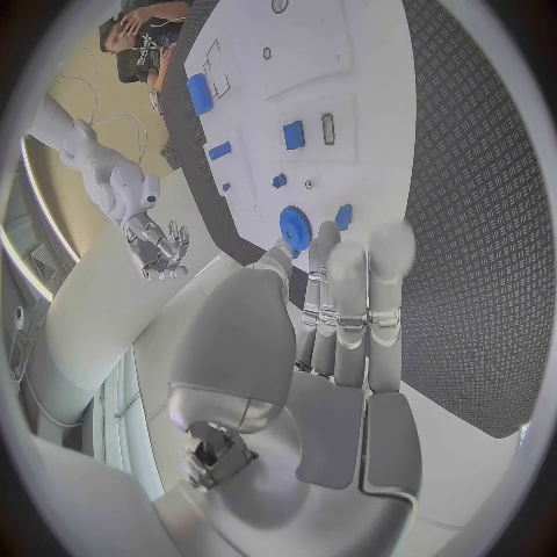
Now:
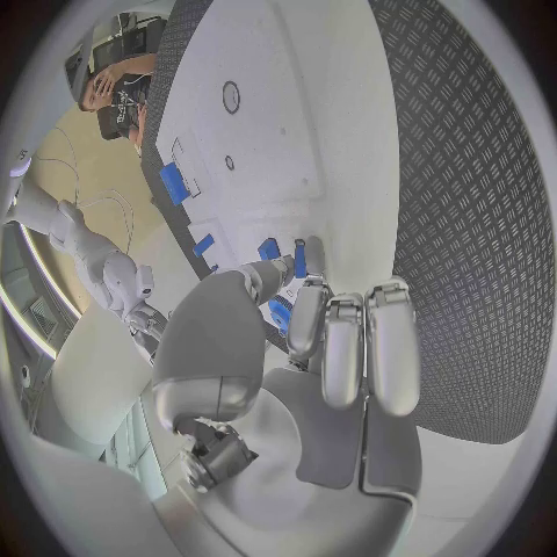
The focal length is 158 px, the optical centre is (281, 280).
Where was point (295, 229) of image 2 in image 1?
[322, 107]
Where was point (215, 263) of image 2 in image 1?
[227, 181]
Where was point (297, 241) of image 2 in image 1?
[324, 117]
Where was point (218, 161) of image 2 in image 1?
[255, 55]
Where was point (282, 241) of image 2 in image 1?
[308, 121]
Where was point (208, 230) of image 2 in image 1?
[227, 136]
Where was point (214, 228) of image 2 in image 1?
[234, 133]
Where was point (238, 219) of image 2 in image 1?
[263, 114]
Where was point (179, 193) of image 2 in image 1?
[203, 101]
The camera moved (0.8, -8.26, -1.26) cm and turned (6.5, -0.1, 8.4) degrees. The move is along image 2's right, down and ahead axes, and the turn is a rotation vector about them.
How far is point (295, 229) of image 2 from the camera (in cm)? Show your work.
In image 1: (322, 107)
Lens distortion: too large to triangulate
Estimated depth ≈ 13.5 cm
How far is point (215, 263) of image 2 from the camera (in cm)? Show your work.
In image 1: (227, 181)
Lens distortion: too large to triangulate
Estimated depth ≈ 31.6 cm
